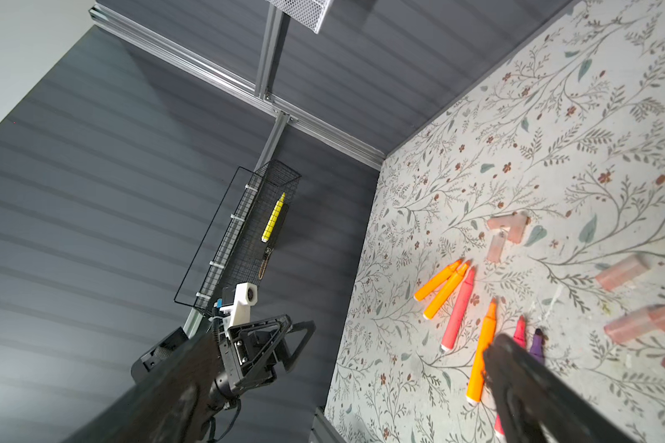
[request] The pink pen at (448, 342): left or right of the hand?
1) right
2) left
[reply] 1
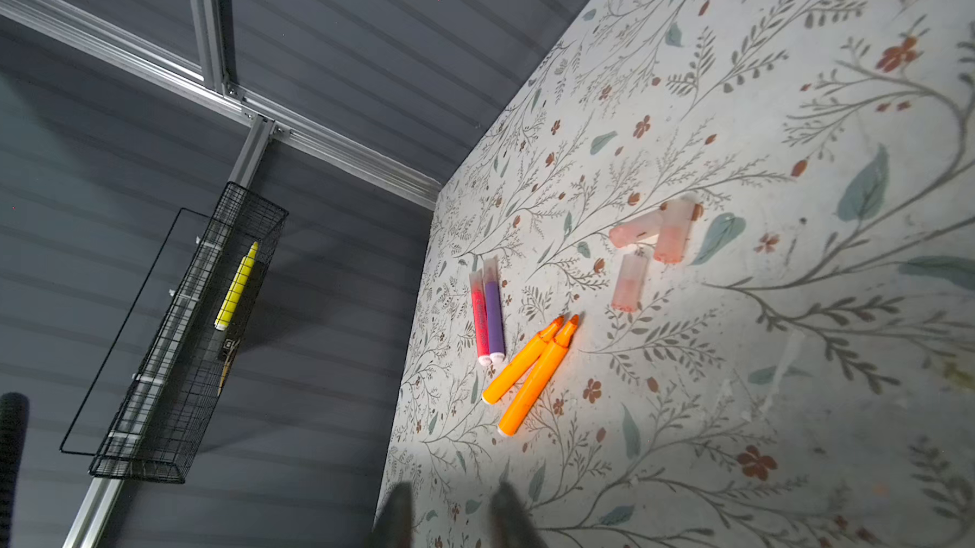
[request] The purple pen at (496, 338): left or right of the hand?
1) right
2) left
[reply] 1
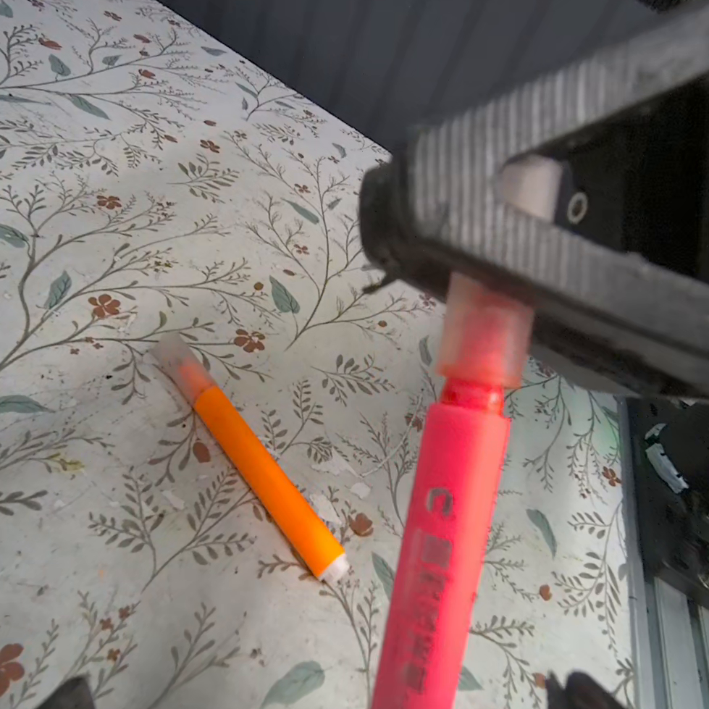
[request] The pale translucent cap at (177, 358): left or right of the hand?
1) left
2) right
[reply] 1
